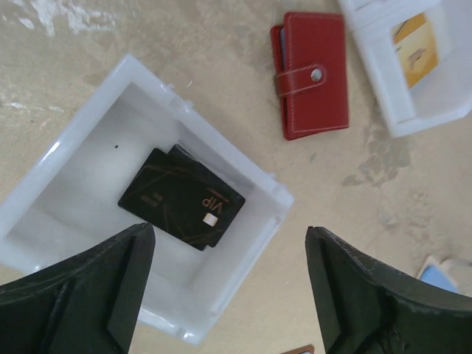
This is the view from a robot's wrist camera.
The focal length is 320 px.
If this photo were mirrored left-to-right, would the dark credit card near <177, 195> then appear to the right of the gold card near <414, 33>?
yes
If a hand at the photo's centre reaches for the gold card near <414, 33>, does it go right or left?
right
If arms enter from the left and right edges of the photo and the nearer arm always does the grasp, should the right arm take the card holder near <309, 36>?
yes
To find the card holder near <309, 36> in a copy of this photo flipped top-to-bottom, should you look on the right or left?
right
